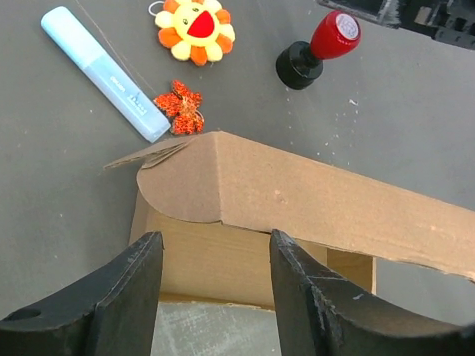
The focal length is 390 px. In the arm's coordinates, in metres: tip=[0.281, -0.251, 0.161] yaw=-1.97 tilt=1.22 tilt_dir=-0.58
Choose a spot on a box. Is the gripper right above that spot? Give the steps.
Box: at (217, 190)
Going straight down, the gripper lands at: (130, 274)
Offset right in the picture ~ -0.001 m
Offset up in the picture ~ 0.019 m
Picture right, in the arm's axes = (cos(yaw), sin(yaw)) = (cos(-1.97), sin(-1.97)) = (-0.389, -0.921)
Picture up, in the arm's axes = (-sin(yaw), cos(yaw)) = (0.921, -0.389)
Move = offset right * picture right + offset up * picture up = -0.001 * (-0.389, -0.921) + 0.019 * (0.921, -0.389) = (0.018, -0.006) m
Target = tip + move = (0.281, -0.251) + (0.018, -0.006) = (0.299, -0.257) m
Distance to move = sqrt(0.018**2 + (-0.006)**2) = 0.019 m
Lined up (within 0.02 m)? 0.019 < 0.02, so yes
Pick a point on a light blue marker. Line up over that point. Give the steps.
Light blue marker: at (59, 22)
Going straight down, the gripper lands at: (130, 274)
Offset right in the picture ~ -0.068 m
Offset up in the picture ~ 0.171 m
Picture right, in the arm's axes = (cos(yaw), sin(yaw)) = (cos(-1.97), sin(-1.97)) = (-0.389, -0.921)
Picture up, in the arm's axes = (-sin(yaw), cos(yaw)) = (0.921, -0.389)
Move = offset right * picture right + offset up * picture up = -0.068 * (-0.389, -0.921) + 0.171 * (0.921, -0.389) = (0.184, -0.004) m
Target = tip + move = (0.281, -0.251) + (0.184, -0.004) = (0.465, -0.255) m
Distance to move = sqrt(0.184**2 + (-0.004)**2) = 0.184 m
Lined up to begin with (within 0.02 m)? 0.184 >= 0.02, so no
